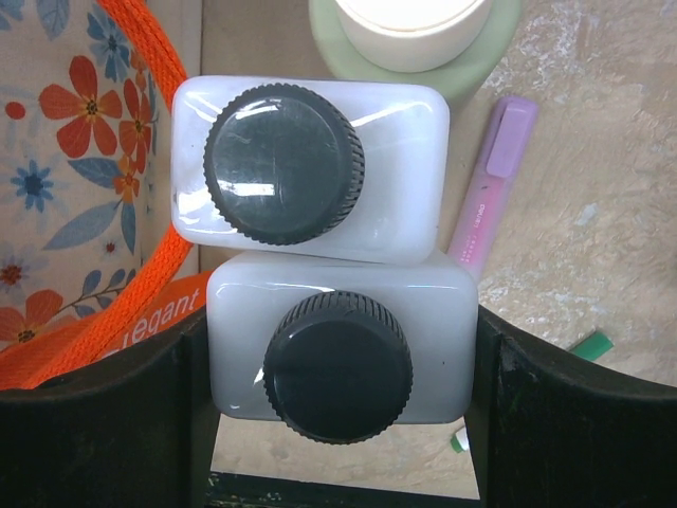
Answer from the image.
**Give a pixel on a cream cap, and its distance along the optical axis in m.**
(415, 32), 0.102 m

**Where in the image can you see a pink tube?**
(492, 180)

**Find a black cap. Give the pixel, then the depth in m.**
(339, 365), 0.089 m

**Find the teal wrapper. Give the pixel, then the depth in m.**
I don't see any teal wrapper in this image.

